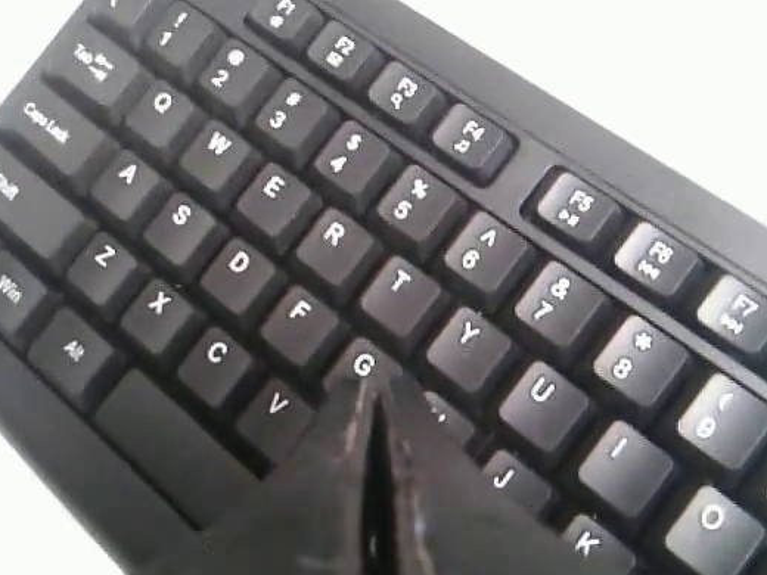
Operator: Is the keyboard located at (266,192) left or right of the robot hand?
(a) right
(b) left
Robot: (b) left
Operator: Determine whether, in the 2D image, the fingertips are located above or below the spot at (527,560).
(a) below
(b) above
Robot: (b) above
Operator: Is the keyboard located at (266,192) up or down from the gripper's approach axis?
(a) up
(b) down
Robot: (a) up
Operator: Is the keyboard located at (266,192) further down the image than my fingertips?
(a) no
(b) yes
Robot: (a) no
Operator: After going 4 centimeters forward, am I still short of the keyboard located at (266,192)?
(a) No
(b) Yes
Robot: (b) Yes
